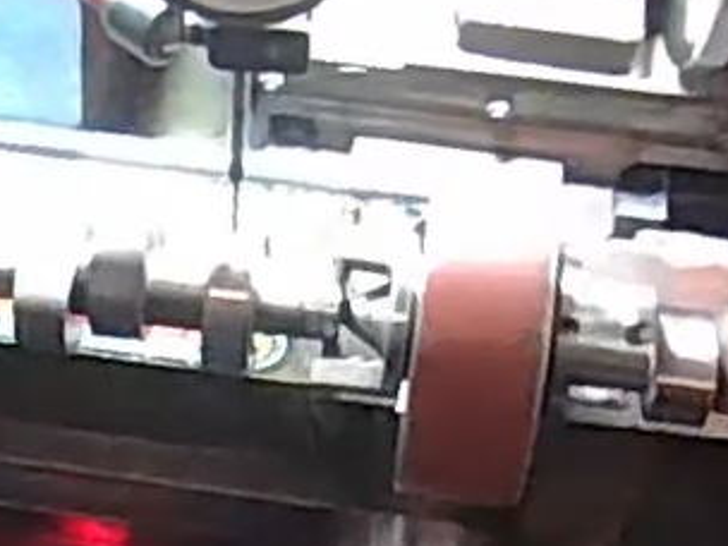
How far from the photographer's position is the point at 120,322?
381mm

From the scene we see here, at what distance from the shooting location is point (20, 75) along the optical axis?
0.556 m

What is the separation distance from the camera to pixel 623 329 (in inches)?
14.41

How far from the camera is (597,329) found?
0.368 m

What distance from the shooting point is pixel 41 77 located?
55.9cm

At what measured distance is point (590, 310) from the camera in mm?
370

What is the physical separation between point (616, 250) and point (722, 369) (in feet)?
0.219

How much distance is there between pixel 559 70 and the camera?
53.2cm

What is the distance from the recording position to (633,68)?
52.2 cm

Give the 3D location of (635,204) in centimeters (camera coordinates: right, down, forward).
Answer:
(10.0, -2.5, 57.4)

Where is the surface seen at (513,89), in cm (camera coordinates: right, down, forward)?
(5.2, -6.4, 53.9)

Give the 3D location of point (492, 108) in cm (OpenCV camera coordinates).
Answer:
(4.4, -5.7, 53.7)

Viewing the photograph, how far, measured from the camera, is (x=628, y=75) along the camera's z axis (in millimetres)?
524
